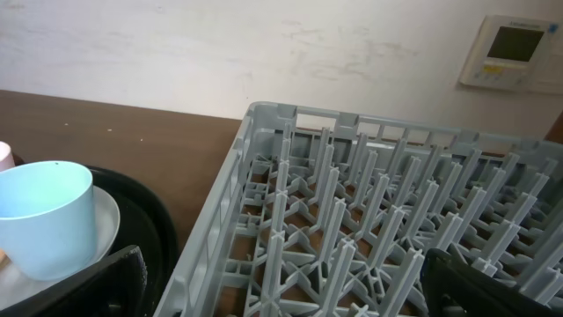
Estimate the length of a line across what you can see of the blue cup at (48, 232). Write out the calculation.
Actual span ≈ 10.0 cm
Endpoints: (48, 161), (48, 279)
Span in pixels = 279 - 161 = 118 px
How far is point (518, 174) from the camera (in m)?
0.437
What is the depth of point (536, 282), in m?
0.283
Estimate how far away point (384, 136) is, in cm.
51.8
